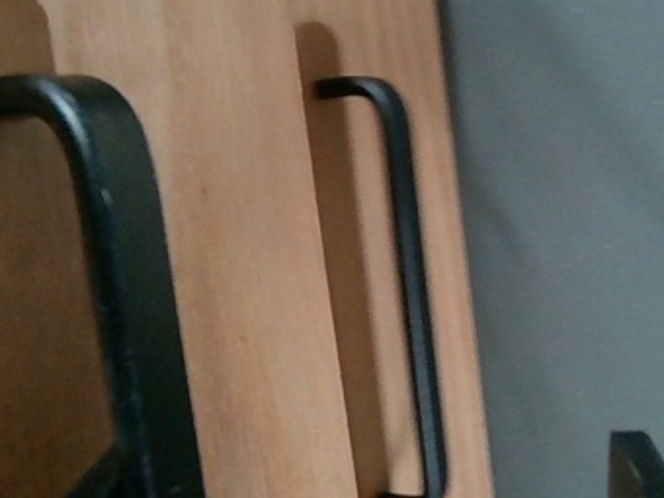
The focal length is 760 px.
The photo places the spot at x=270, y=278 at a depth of 0.235m.
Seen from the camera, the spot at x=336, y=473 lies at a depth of 0.264m.
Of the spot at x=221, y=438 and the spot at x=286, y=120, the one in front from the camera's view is the spot at x=221, y=438.
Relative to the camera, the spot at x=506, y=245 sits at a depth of 0.394m.
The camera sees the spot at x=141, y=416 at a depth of 0.125m.
